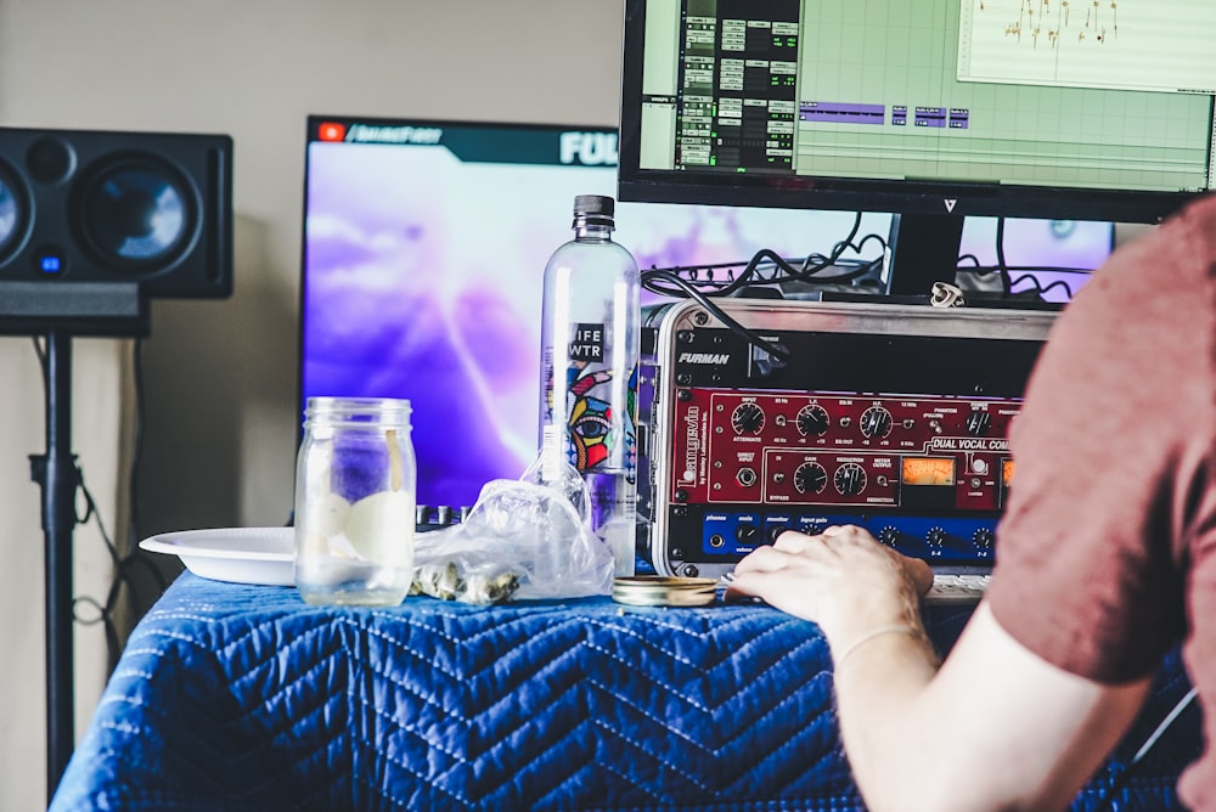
[request] From the image, estimate how long the computer monitor at (482, 261) really is. Use m. Roughly is fine.
[reply] 0.8 m.
[request] In terms of depth, which comes first from the camera: the computer monitor at (482, 261) or the clear plastic bag at (517, 546)?
[reply] The clear plastic bag.
[request] Please tell me how long the plastic water bottle at (595, 373) is. Use m. Roughly is fine.
[reply] 0.3 m.
[request] Wider than 0.06 m? I mean the glass mason jar at (354, 502). Answer yes or no.
[reply] Yes.
[request] For a 0.09 m opening, is the plastic water bottle at (595, 373) narrow enough? Answer yes or no.
[reply] Yes.
[request] Where along the depth axis is the plastic water bottle at (595, 373), counting from the camera? Use m. Roughly is fine.
[reply] 1.3 m.
[request] I want to know how far the glass mason jar at (354, 502) is from the camera. Use m. Roughly is fine.
[reply] 1.2 m.
